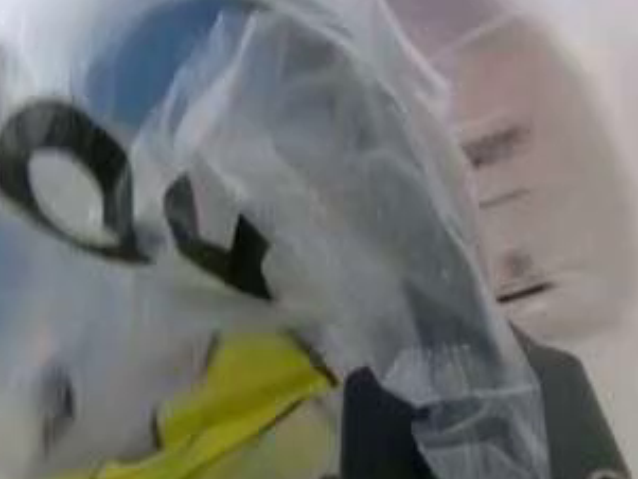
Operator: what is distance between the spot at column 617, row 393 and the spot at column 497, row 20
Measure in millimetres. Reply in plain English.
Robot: The distance from the spot at column 617, row 393 to the spot at column 497, row 20 is 201 millimetres.
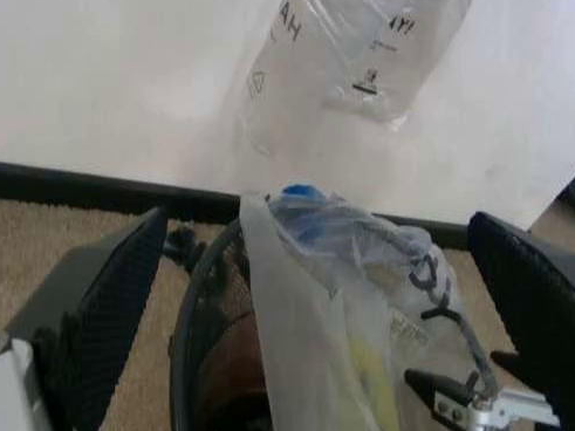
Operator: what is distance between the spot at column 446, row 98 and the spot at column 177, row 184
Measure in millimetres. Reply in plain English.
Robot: The distance from the spot at column 446, row 98 to the spot at column 177, row 184 is 395 millimetres.
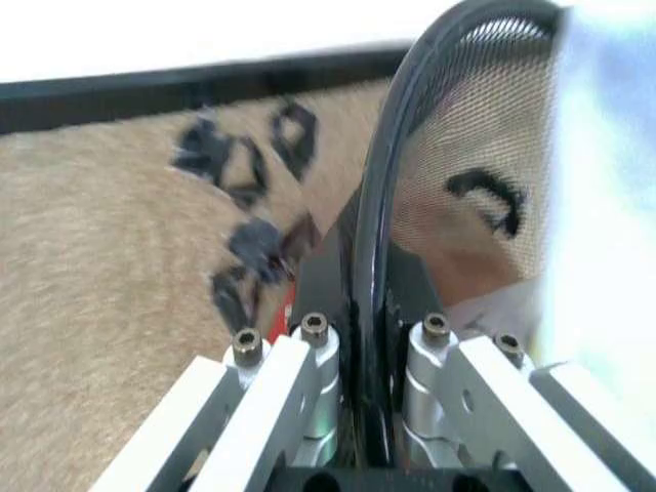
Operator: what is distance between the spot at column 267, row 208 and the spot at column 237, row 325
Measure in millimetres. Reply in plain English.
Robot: The distance from the spot at column 267, row 208 to the spot at column 237, row 325 is 102 millimetres.
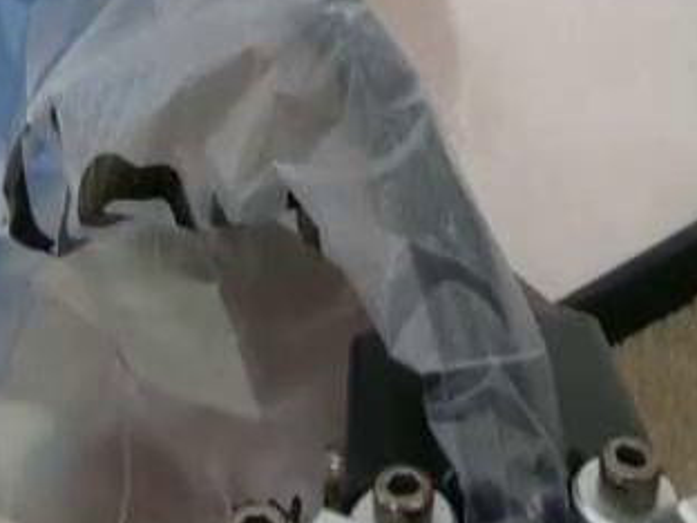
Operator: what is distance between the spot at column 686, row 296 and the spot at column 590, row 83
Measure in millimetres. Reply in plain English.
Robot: The distance from the spot at column 686, row 296 to the spot at column 590, row 83 is 161 millimetres.
